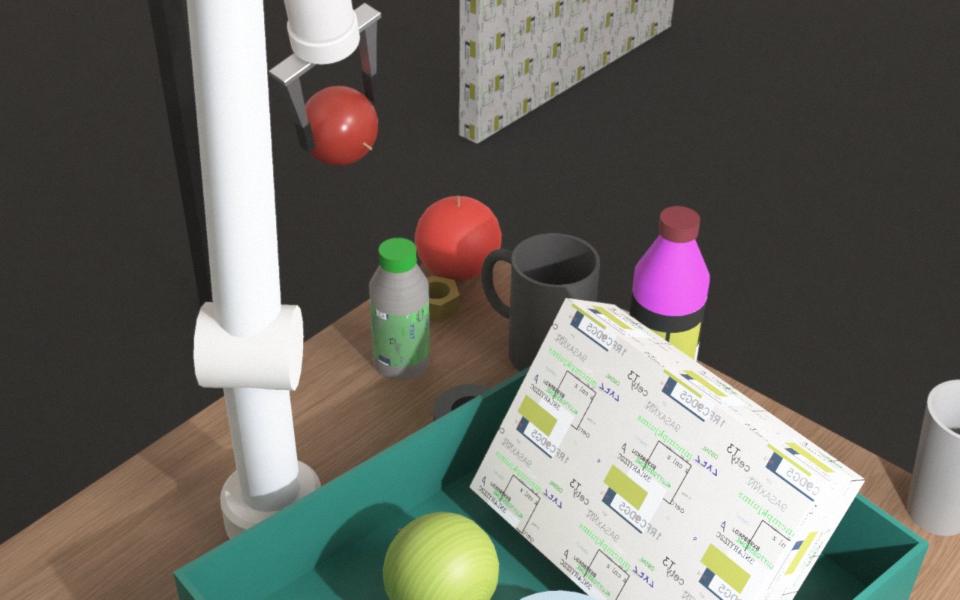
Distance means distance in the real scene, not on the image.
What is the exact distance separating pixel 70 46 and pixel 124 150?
0.550 metres

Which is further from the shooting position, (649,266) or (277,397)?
(649,266)

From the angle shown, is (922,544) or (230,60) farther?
(922,544)

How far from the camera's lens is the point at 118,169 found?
2741 mm

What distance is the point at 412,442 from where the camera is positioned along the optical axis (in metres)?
0.895

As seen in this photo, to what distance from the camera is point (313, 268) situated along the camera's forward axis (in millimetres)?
2477

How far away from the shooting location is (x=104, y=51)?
10.370 feet

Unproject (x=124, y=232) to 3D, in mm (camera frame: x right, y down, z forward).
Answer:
(-736, -139, 2560)

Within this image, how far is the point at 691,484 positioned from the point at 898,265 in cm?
186.6

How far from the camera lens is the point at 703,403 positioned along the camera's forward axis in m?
0.792

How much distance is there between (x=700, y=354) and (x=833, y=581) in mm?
1414

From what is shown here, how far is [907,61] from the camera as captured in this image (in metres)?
3.171

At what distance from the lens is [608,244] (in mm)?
2551

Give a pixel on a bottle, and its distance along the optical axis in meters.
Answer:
[400,312], 1.002 meters

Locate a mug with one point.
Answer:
(536, 297)

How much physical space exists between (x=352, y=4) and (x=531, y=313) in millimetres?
2543

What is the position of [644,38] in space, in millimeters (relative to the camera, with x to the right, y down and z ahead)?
(429, -682, 3220)

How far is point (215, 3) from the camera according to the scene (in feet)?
2.277
